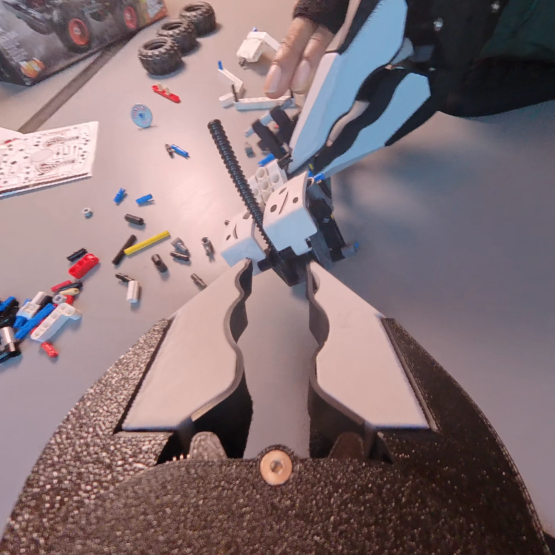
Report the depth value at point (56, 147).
13.2 inches
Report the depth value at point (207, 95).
14.3 inches
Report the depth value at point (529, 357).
6.3 inches
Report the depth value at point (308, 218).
5.4 inches
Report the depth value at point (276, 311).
7.8 inches
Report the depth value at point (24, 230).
10.7 inches
